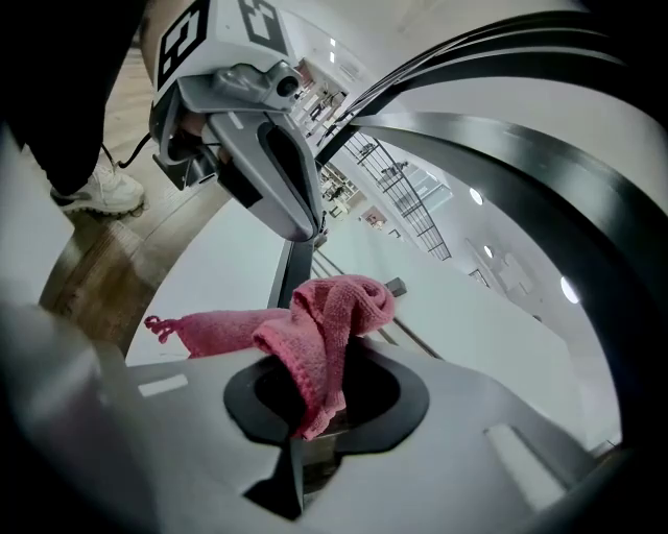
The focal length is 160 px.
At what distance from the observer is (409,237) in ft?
18.50

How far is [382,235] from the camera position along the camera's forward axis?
226.2 centimetres

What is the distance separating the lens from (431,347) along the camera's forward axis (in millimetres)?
1052

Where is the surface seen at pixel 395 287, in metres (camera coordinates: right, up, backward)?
(0.624, -0.288, -1.532)

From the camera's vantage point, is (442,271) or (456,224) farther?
(456,224)

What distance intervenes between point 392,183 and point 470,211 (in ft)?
10.69

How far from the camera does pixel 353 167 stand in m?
3.86

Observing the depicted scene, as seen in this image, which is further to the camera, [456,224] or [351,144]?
[456,224]

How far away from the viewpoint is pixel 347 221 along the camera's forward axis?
333.2 centimetres

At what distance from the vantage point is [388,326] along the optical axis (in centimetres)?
143.2

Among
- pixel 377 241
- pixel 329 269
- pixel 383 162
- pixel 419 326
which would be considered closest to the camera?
pixel 419 326

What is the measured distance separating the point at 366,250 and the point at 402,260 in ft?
2.17

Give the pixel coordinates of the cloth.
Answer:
[313, 334]

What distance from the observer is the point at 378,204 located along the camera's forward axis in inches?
185.42

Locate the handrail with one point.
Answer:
(543, 146)

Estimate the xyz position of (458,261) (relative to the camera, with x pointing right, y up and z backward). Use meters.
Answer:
(5.764, -0.098, -6.154)

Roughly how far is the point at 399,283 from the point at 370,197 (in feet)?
12.17

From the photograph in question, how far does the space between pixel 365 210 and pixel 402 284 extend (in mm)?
3910

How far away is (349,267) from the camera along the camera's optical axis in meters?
2.43
